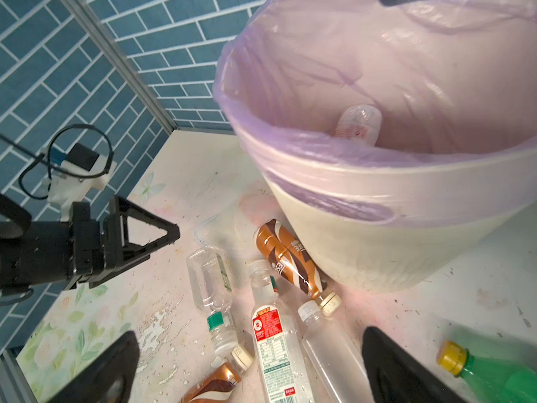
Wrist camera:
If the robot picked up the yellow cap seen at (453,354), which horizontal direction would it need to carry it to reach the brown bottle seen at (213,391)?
left
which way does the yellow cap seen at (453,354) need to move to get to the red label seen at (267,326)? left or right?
left
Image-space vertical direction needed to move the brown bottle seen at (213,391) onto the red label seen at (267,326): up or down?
up
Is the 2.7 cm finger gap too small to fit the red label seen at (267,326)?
yes
